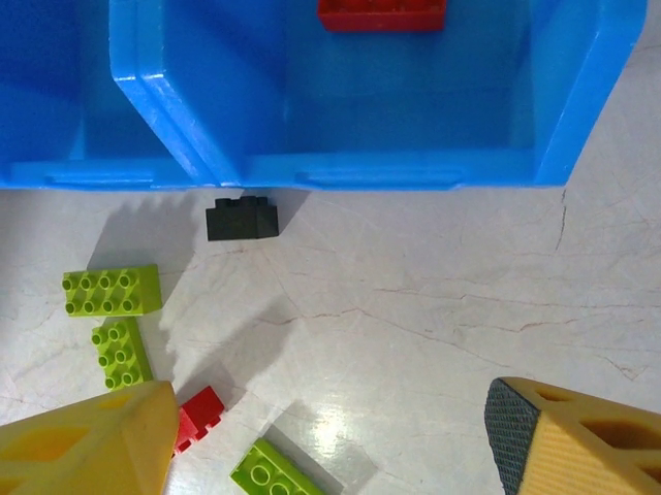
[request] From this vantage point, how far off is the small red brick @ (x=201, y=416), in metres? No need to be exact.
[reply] 0.25 metres
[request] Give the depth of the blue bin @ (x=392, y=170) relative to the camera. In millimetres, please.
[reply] 177 millimetres
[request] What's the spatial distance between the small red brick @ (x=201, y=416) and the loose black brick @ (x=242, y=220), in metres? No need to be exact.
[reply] 0.13 metres
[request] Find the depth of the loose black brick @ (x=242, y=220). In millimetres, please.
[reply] 225 millimetres
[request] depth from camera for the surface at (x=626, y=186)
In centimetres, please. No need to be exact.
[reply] 20 centimetres
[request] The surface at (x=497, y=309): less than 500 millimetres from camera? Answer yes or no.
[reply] yes
